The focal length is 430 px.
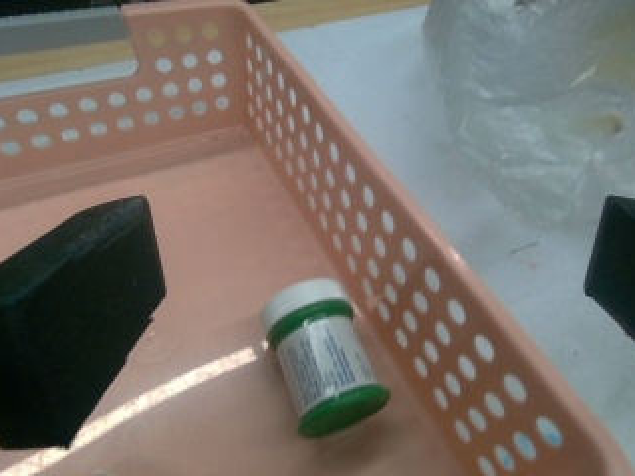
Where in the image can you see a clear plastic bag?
(576, 110)

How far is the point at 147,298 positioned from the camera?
0.08 m

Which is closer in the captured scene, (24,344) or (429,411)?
(24,344)

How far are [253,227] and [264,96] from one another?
0.249 ft

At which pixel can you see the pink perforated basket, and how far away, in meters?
(409, 268), 0.167 meters

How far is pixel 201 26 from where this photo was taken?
0.25 meters

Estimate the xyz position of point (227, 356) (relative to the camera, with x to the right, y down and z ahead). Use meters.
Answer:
(-0.041, 0.055, 0.204)

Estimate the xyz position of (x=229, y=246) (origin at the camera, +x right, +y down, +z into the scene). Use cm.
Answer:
(-4.8, 0.5, 24.2)

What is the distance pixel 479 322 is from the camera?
138 mm

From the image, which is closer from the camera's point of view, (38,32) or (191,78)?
(38,32)

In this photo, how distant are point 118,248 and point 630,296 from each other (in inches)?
3.40

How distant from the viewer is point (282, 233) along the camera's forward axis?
0.25 meters

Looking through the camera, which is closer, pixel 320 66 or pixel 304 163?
pixel 304 163

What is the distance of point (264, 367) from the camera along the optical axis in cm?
20.1

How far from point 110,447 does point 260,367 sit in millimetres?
66

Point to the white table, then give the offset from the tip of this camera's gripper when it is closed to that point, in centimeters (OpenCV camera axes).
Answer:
(399, 90), offset (5.3, -11.5, 23.8)

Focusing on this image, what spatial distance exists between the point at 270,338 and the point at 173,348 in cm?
5.2

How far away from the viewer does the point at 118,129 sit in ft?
0.88

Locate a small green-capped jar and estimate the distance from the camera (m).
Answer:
[322,359], 0.166 m

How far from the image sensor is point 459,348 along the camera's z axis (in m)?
0.15

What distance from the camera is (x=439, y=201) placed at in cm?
27.2
